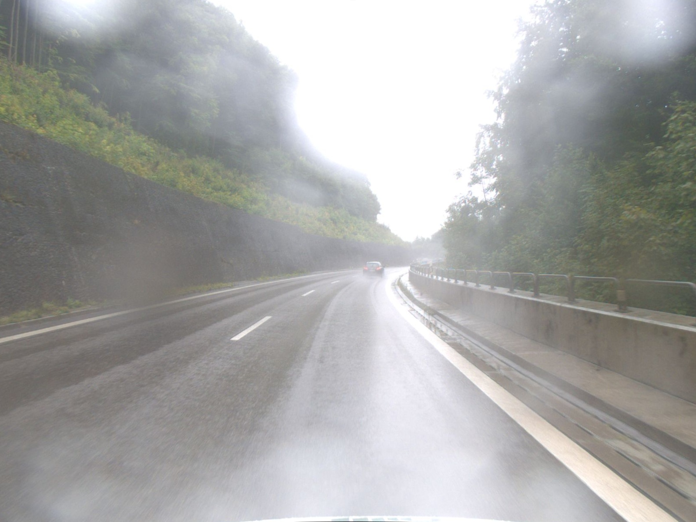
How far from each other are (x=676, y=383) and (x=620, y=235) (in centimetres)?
1181

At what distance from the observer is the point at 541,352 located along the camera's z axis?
35.0 ft

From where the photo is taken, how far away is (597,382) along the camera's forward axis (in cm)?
805

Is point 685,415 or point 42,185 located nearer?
point 685,415

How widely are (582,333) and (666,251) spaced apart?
8.03 metres

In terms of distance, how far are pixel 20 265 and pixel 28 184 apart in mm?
3258

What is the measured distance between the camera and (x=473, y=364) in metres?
10.7

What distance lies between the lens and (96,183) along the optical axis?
25.0 metres

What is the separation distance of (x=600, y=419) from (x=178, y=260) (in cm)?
2749

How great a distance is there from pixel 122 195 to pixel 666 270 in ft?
64.8

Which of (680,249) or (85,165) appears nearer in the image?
(680,249)

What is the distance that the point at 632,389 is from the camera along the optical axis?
755 cm

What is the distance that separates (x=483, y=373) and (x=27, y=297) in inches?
476

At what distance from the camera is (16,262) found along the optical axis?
679 inches

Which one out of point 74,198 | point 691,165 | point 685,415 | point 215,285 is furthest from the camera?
point 215,285

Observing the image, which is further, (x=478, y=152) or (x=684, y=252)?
(x=478, y=152)

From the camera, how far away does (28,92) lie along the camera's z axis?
40700 millimetres

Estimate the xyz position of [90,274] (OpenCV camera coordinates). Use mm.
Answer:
(-7930, 394, 21638)

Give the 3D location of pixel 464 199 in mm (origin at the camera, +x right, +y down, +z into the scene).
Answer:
(7234, -3645, 43620)

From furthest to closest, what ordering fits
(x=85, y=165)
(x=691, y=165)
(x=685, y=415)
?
(x=85, y=165) > (x=691, y=165) > (x=685, y=415)

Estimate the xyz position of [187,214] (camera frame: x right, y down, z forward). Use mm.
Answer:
(-8504, -2344, 37310)

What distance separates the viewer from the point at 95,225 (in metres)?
23.6

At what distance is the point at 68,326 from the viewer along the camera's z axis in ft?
51.2
